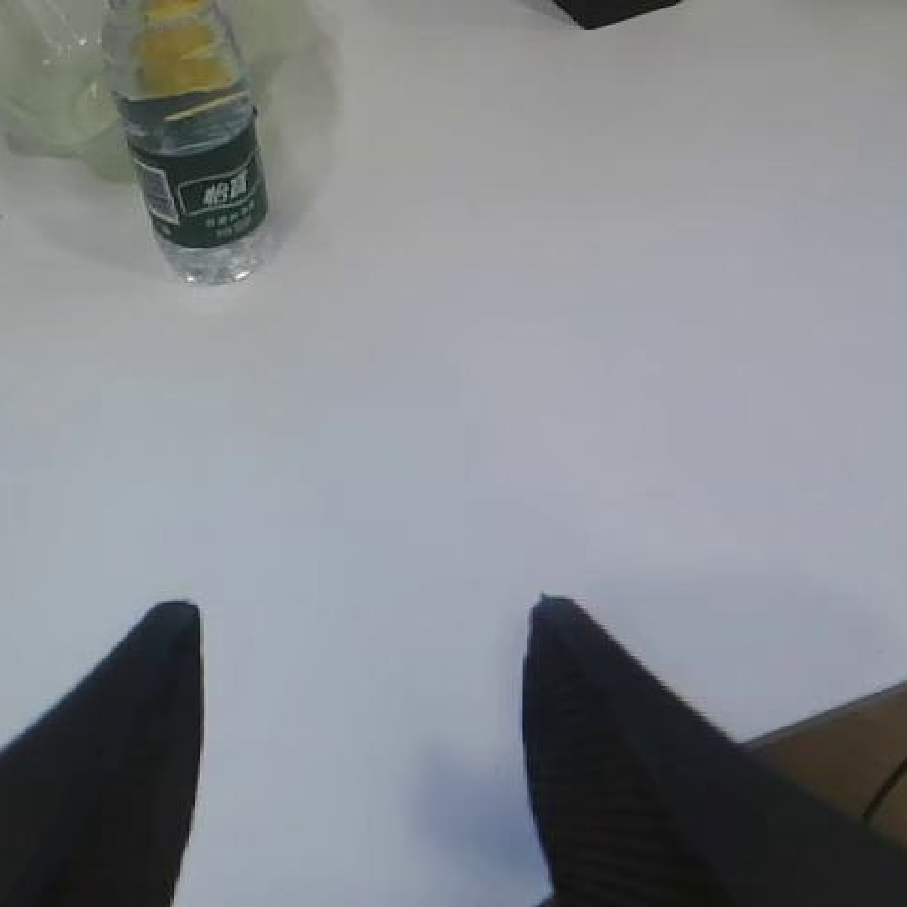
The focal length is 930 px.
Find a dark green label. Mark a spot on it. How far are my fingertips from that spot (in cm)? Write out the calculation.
Where the fingertips would meet: pixel (361, 667), depth: about 12.0 cm
Dark green label: pixel (206, 199), depth: about 42.6 cm
Forward = object depth - fingertip depth = 42.6 - 12.0 = 30.6 cm
Right of the fingertips: about -6.5 cm
Down from the fingertips: about -13.4 cm
Straight-line distance = sqrt(forward^2 + right^2 + down^2) = sqrt(30.6^2 + (-6.5)^2 + (-13.4)^2) = 34.0 cm
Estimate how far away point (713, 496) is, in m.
0.377
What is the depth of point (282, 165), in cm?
52.6
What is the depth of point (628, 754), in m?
0.083
